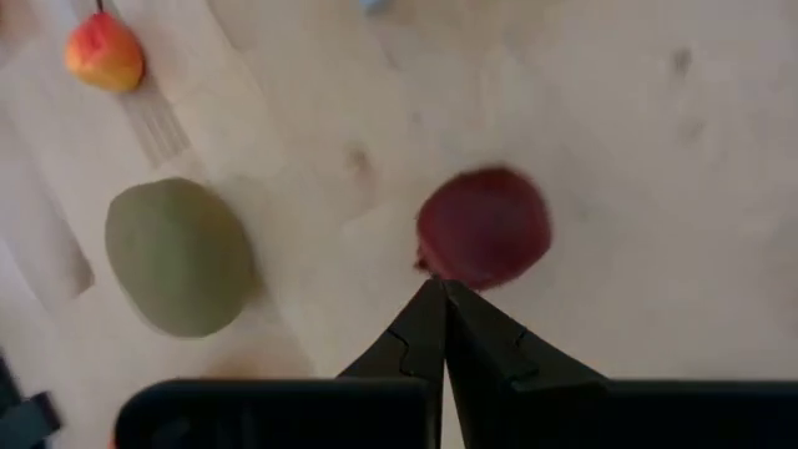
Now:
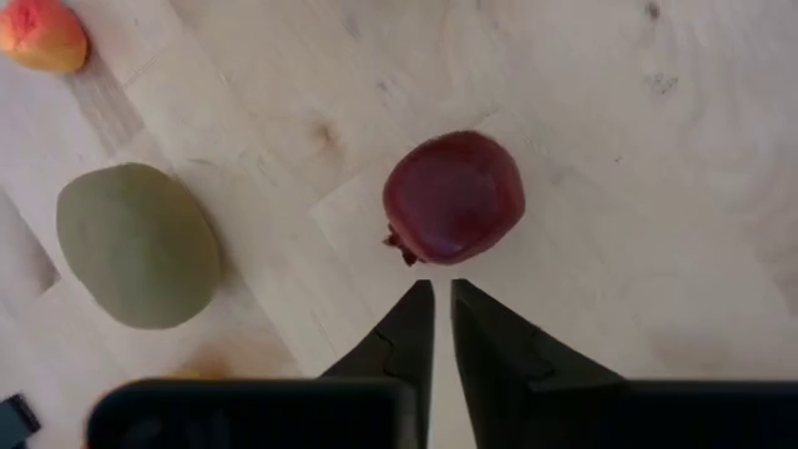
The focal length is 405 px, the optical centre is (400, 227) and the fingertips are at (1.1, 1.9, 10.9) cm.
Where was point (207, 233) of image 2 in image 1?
[241, 248]
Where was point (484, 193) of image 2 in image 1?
[513, 226]
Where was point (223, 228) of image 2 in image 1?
[256, 243]
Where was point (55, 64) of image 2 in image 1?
[112, 82]
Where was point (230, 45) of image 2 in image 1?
[276, 73]
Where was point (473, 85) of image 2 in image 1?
[506, 122]
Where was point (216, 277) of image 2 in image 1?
[246, 292]
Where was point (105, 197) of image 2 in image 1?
[153, 211]
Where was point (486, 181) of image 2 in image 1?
[515, 215]
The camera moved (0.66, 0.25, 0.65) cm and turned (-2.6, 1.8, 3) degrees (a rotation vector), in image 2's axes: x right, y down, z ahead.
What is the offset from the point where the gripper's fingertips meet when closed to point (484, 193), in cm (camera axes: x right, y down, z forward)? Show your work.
In image 1: (513, 226)
Lens distortion: small
Corrected for the turn = (513, 226) rotated by (2.6, -1.8, -3) degrees = (499, 202)
Disparity in x = 499 − 484 = 15 px
Pixels from centre = 499 − 400 = 99 px
Depth = (focal length × move right − pixels from centre × move ahead) / disparity = (405 × 0.66 − 99 × 0.65) / 15 = (267.3 − 64.35) / 15 = 202.95 / 15 = 13.5 cm
Right of the camera = (x − centre x) × depth / focal length = (484 − 400) × 13.5 / 405 = 2.8 cm
Down from the camera = (y − centre y) × depth / focal length = (193 − 227) × 13.5 / 405 = -1.1 cm
From the fingertips = (right, down, depth) − fingertips = (2.8, -1.1, 13.5) − (1.1, 1.9, 10.9) = (1.7, -3.0, 2.6) cm
If I closed now, would that point be between the fingertips? no
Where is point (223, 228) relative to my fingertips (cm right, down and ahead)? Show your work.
In image 1: (256, 243)
Lens distortion: small
Corrected for the turn = (256, 243) rotated by (2.6, -1.8, -3) degrees = (242, 233)
Disparity in x = 242 − 223 = 19 px
Pixels from centre = 242 − 400 = -158 px
Depth = (focal length × move right − pixels from centre × move ahead) / disparity = (405 × 0.66 − (-158) × 0.65) / 19 = (267.3 − (-102.7)) / 19 = 370 / 19 = 19.5 cm
Right of the camera = (x − centre x) × depth / focal length = (223 − 400) × 19.5 / 405 = -8.5 cm
Down from the camera = (y − centre y) × depth / focal length = (228 − 227) × 19.5 / 405 = 0.0 cm
From the fingertips = (right, down, depth) − fingertips = (-8.5, 0.0, 19.5) − (1.1, 1.9, 10.9) = (-9.6, -1.9, 8.6) cm
If I closed now, would that point be between the fingertips? no
